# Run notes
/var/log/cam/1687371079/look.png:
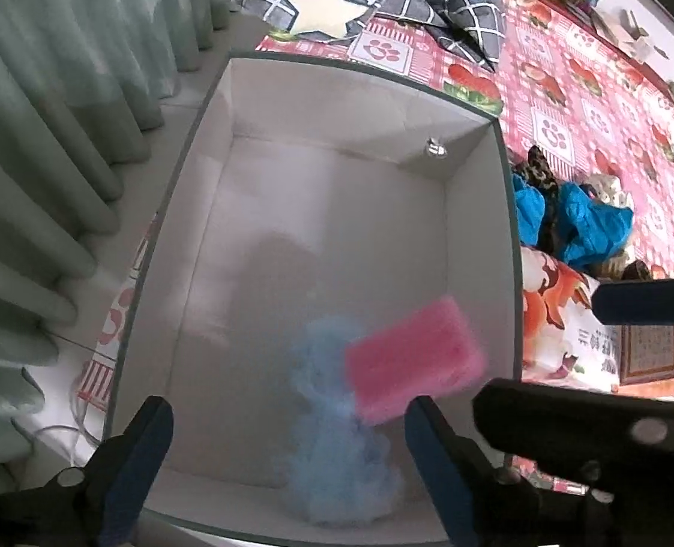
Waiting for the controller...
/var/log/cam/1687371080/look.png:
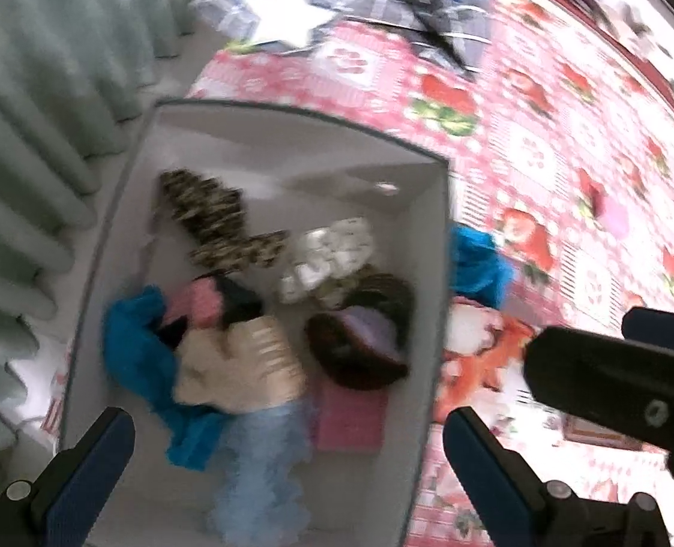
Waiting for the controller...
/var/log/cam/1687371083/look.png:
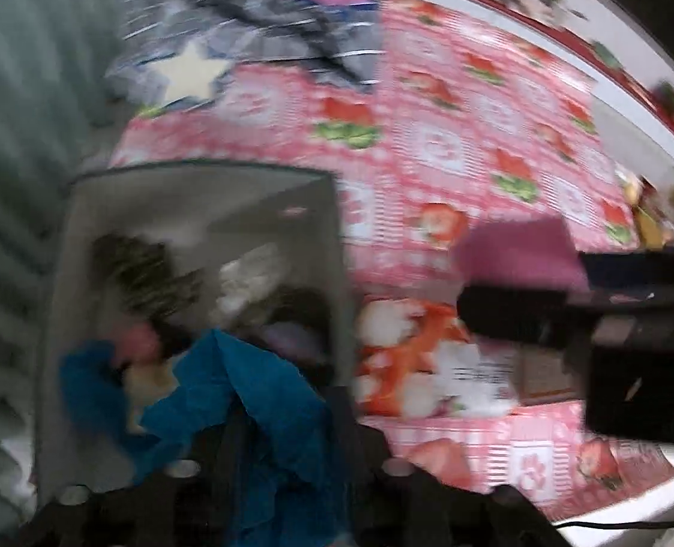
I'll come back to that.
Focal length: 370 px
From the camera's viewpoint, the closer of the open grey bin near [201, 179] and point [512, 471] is the open grey bin near [201, 179].
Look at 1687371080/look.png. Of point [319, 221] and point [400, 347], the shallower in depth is point [400, 347].
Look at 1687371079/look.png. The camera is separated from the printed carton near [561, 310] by 23.8 cm.
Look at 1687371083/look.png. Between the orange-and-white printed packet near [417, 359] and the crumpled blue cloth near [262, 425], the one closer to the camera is the crumpled blue cloth.
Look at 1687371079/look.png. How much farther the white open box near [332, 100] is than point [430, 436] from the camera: 16.8 cm.
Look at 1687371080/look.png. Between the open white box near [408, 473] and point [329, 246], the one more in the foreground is the open white box near [408, 473].
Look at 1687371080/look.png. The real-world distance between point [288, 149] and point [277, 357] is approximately 14.9 cm.
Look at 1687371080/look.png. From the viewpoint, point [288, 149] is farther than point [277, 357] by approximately 5.8 cm.
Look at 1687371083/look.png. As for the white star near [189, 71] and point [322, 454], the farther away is the white star near [189, 71].
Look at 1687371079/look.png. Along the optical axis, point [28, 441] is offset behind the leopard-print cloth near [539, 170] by 26.1 cm.
